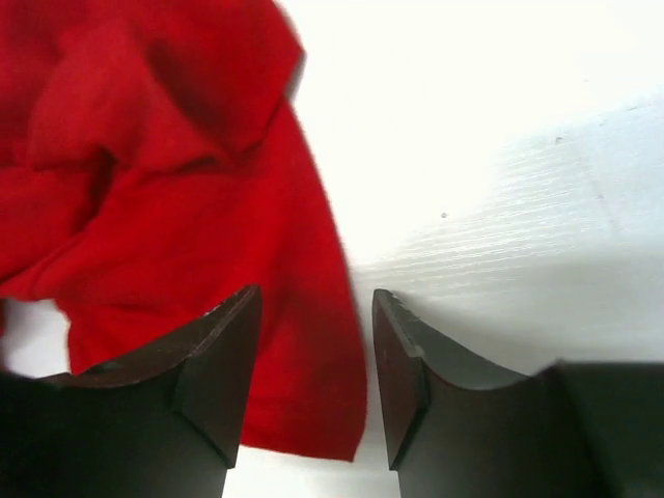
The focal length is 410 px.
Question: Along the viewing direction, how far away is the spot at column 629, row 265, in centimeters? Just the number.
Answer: 12

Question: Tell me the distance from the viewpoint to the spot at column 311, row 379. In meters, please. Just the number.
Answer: 0.17

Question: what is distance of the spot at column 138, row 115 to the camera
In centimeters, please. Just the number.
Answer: 16

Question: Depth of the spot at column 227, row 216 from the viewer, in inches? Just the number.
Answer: 7

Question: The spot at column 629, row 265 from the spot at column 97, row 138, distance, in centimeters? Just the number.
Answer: 20

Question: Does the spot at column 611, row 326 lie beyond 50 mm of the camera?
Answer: Yep

